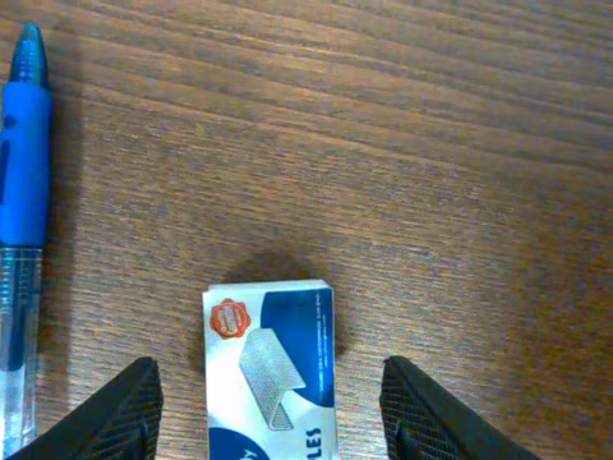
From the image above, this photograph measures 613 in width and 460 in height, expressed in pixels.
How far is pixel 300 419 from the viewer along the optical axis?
0.096m

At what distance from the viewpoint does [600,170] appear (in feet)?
0.419

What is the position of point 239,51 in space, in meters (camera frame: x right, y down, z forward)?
(-0.019, -0.051, 0.118)

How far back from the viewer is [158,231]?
0.111 meters

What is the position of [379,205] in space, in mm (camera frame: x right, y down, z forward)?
(20, -7, 119)

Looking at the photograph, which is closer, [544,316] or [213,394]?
[213,394]

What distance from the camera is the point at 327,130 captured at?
11.9cm

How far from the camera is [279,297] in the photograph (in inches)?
3.84

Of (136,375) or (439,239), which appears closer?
(136,375)

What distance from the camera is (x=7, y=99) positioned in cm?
9.9

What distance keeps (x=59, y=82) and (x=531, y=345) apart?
0.500 ft

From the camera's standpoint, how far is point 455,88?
12.5cm

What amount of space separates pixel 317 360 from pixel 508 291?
0.200 ft

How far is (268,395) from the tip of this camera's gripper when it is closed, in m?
0.004

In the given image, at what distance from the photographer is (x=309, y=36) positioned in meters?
0.121

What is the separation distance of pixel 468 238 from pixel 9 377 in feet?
0.414

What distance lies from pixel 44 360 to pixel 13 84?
0.072 meters

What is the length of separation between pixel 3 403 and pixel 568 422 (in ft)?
0.492

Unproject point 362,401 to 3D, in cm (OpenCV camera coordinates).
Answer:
(1.5, 4.7, 11.4)

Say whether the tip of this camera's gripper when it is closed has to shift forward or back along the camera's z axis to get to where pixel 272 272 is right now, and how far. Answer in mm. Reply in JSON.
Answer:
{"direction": "forward", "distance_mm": 19}

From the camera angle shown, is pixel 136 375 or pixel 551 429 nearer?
pixel 136 375

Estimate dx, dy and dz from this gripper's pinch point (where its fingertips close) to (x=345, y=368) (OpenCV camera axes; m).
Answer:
(0.018, 0.004, 0.020)

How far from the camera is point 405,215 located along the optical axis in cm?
12.0

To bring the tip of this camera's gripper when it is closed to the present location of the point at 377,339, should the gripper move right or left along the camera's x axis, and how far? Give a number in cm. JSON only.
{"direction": "right", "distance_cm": 2.7}

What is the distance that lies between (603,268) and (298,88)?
4.03 inches
